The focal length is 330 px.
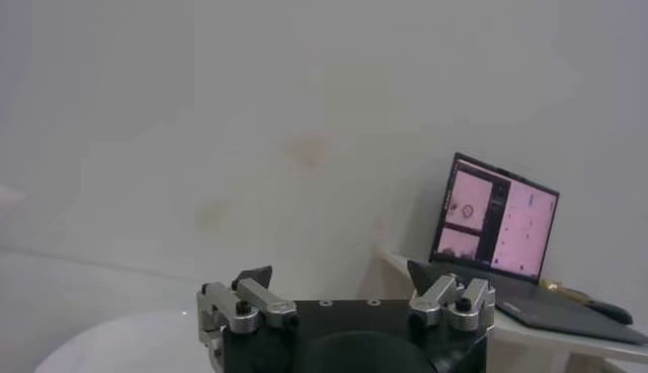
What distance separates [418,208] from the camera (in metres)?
0.809

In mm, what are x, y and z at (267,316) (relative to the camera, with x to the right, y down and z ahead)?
(-27, 57, 153)

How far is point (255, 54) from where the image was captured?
0.662m

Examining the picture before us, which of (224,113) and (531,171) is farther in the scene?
(531,171)

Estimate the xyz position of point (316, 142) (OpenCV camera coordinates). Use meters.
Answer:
(-0.022, -0.108, 0.717)

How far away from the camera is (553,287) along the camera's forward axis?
2.790 ft

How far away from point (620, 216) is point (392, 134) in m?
0.821

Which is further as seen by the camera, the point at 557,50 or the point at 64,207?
the point at 557,50

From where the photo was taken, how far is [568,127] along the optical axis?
0.919 meters

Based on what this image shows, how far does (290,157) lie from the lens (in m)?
0.704

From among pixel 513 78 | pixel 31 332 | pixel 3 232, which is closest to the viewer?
pixel 31 332

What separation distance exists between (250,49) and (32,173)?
448 mm

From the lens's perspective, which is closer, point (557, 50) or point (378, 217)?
point (378, 217)

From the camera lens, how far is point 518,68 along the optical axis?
84.9 centimetres

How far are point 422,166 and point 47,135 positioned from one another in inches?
29.71

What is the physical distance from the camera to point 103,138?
1.986 feet

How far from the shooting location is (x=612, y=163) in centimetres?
98.1

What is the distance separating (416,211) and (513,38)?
0.505 meters

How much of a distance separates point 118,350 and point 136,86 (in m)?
0.452

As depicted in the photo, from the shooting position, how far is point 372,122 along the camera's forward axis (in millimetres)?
749

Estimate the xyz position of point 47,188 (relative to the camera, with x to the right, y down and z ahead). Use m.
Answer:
(-0.494, -0.008, 0.583)

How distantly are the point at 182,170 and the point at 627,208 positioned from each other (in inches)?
50.02

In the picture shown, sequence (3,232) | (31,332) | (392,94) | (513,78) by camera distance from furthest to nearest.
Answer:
1. (513,78)
2. (392,94)
3. (3,232)
4. (31,332)
